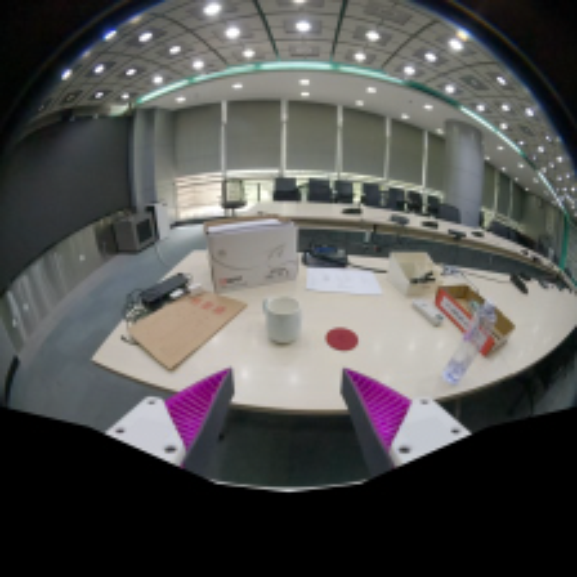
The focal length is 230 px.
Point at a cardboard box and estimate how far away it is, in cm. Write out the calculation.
Position in the image: (245, 253)
Edge pixels: (209, 258), (295, 244)
Size in pixels = sqrt((295 - 209)**2 + (258 - 244)**2) = 87 px
Real size ~ 31.1 cm
Depth = focal length * real size / size in pixels = 230 * 31.1 / 87 = 82.2 cm
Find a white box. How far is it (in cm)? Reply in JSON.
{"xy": [403, 266], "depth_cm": 87.1}
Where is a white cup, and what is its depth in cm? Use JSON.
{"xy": [279, 328], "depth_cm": 54.6}
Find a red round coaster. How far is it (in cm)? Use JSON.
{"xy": [341, 338], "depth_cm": 59.9}
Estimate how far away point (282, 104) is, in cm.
398.1
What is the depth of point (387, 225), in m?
1.99
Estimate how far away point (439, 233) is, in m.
1.94
